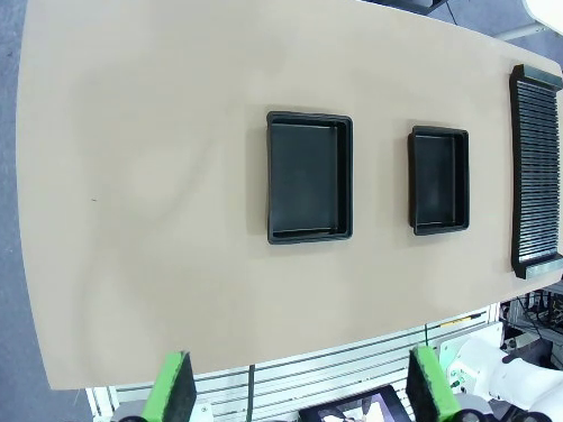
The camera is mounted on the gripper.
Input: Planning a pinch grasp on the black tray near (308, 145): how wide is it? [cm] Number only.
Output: 12.7
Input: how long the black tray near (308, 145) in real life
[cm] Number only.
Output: 18.7
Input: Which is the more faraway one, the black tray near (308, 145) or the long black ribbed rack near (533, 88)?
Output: long black ribbed rack
